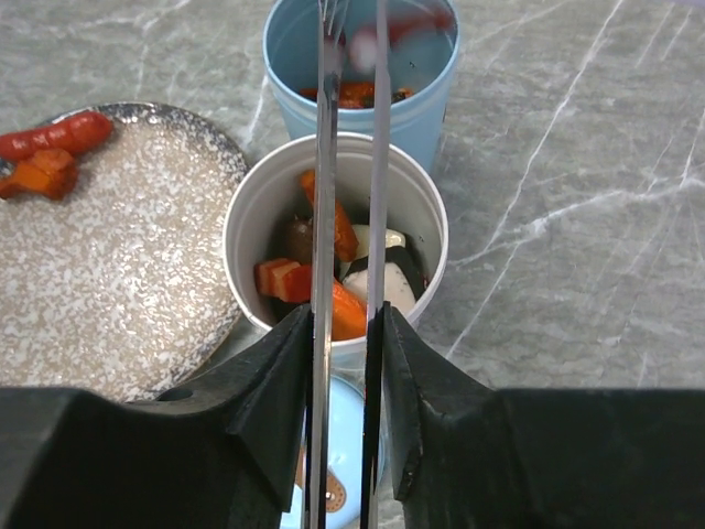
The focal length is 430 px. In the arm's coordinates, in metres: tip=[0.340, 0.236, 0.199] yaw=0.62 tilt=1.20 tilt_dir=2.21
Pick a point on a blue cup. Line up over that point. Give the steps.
Blue cup: at (424, 60)
Spot straight below the gripper: (354, 333)
Gap right in the image: about 0.042 m
Gap up in the image: about 0.191 m
Image right, in the arm's axes = (cos(yaw), sin(yaw)) = (cos(0.62), sin(0.62)) = (0.814, 0.581)
Image up, in the arm's axes = (-sin(yaw), cos(yaw)) = (-0.581, 0.814)
Move = gap right * image right + gap up * image up = 0.042 * (0.814, 0.581) + 0.191 * (-0.581, 0.814) = (-0.077, 0.180) m
New position = tip + move = (0.340, 0.236) + (-0.077, 0.180) = (0.263, 0.416) m
Length of the move = sqrt((-0.077)^2 + 0.180^2) = 0.196 m
Lined up already (within 0.02 m)? 0.196 >= 0.02, so no
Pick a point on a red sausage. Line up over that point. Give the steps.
Red sausage: at (79, 132)
Spot straight below the gripper: (354, 333)
Gap right in the image: about -0.242 m
Gap up in the image: about 0.188 m
Image right, in the arm's axes = (cos(yaw), sin(yaw)) = (cos(0.62), sin(0.62)) = (0.814, 0.581)
Image up, in the arm's axes = (-sin(yaw), cos(yaw)) = (-0.581, 0.814)
Move = gap right * image right + gap up * image up = -0.242 * (0.814, 0.581) + 0.188 * (-0.581, 0.814) = (-0.306, 0.012) m
New position = tip + move = (0.340, 0.236) + (-0.306, 0.012) = (0.034, 0.248) m
Length of the move = sqrt((-0.306)^2 + 0.012^2) = 0.306 m
Lined up already (within 0.02 m)? 0.306 >= 0.02, so no
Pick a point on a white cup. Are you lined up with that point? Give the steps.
White cup: at (268, 197)
Spot straight below the gripper: (354, 333)
Gap right in the image: about -0.047 m
Gap up in the image: about 0.074 m
Image right, in the arm's axes = (cos(yaw), sin(yaw)) = (cos(0.62), sin(0.62)) = (0.814, 0.581)
Image up, in the arm's axes = (-sin(yaw), cos(yaw)) = (-0.581, 0.814)
Move = gap right * image right + gap up * image up = -0.047 * (0.814, 0.581) + 0.074 * (-0.581, 0.814) = (-0.081, 0.033) m
New position = tip + move = (0.340, 0.236) + (-0.081, 0.033) = (0.259, 0.269) m
Length of the move = sqrt((-0.081)^2 + 0.033^2) = 0.087 m
Lined up (within 0.02 m)? 0.087 >= 0.02, so no
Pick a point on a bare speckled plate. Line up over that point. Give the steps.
Bare speckled plate: at (118, 303)
Spot straight below the gripper: (354, 333)
Gap right in the image: about -0.199 m
Gap up in the image: about 0.048 m
Image right, in the arm's axes = (cos(yaw), sin(yaw)) = (cos(0.62), sin(0.62)) = (0.814, 0.581)
Image up, in the arm's axes = (-sin(yaw), cos(yaw)) = (-0.581, 0.814)
Move = gap right * image right + gap up * image up = -0.199 * (0.814, 0.581) + 0.048 * (-0.581, 0.814) = (-0.190, -0.077) m
New position = tip + move = (0.340, 0.236) + (-0.190, -0.077) = (0.150, 0.159) m
Length of the move = sqrt((-0.190)^2 + (-0.077)^2) = 0.205 m
Lined up already (within 0.02 m)? 0.205 >= 0.02, so no
